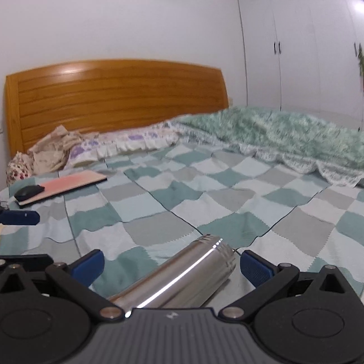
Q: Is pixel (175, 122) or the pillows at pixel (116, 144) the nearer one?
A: The pillows at pixel (116, 144)
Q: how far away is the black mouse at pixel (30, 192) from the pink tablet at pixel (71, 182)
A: 14.6 centimetres
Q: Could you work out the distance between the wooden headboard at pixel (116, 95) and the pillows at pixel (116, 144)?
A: 55.9 centimetres
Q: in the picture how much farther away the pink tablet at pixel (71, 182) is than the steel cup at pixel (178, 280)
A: 43.0 centimetres
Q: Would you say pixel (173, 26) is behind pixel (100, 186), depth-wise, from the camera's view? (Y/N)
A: Y
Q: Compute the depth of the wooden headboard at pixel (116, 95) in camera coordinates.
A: 125.5 centimetres
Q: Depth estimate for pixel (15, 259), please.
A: 11.7 centimetres
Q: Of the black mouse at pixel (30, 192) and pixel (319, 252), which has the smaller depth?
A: Pixel (319, 252)
